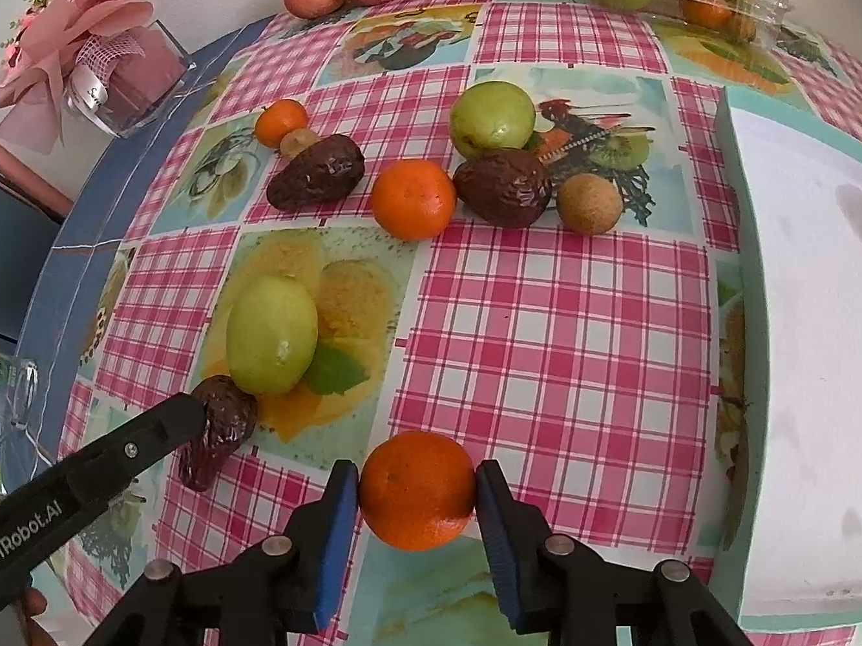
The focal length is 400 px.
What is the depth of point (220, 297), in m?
0.20
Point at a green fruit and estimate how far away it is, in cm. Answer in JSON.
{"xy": [273, 336], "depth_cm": 14.6}
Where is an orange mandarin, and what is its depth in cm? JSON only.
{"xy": [418, 488], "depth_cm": 10.9}
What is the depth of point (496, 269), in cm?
15.8
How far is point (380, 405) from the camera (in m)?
0.16
